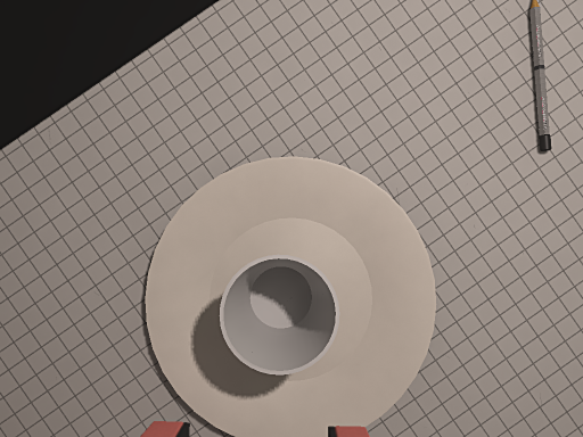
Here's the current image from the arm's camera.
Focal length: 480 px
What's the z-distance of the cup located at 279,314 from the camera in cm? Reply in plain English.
From the viewpoint of this photo, the cup located at 279,314 is 44.5 cm away.
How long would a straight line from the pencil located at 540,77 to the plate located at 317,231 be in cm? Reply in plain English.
The real-world distance between the pencil located at 540,77 and the plate located at 317,231 is approximately 25.3 cm.
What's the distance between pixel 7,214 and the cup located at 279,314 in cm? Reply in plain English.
As the crow flies, pixel 7,214 to the cup located at 279,314 is 27.2 cm.
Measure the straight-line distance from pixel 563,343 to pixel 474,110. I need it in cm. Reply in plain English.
Between pixel 563,343 and pixel 474,110, the distance is 23.5 cm.
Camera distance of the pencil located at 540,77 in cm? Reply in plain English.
The depth of the pencil located at 540,77 is 44.9 cm.
